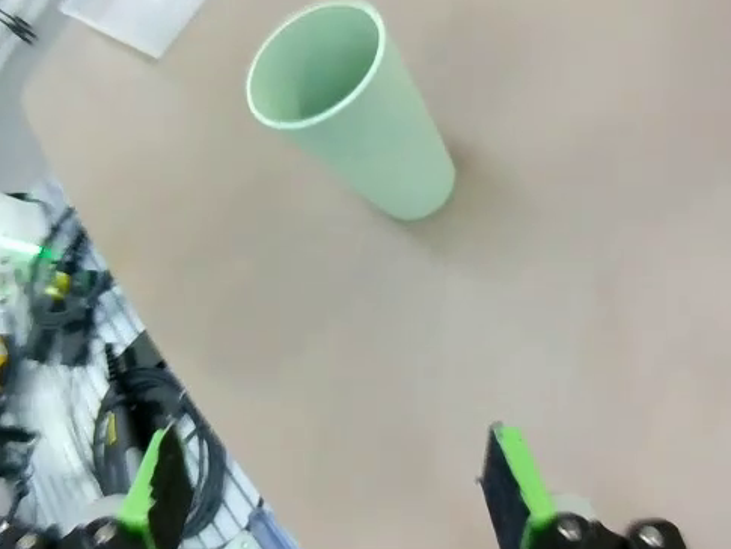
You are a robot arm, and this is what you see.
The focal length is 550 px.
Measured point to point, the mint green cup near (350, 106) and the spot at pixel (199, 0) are 49.7 cm apart.
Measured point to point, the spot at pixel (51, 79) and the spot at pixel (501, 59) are 75.3 cm apart.
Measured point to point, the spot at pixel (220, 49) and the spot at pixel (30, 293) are 53.6 cm apart.
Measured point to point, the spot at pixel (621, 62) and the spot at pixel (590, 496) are 31.0 cm apart.
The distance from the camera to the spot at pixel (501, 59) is 41.4 cm.
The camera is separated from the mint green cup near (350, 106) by 26.0 cm.
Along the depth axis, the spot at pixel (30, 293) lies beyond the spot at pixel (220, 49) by 21.9 cm.
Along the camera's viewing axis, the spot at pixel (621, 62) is 36.7 cm out.
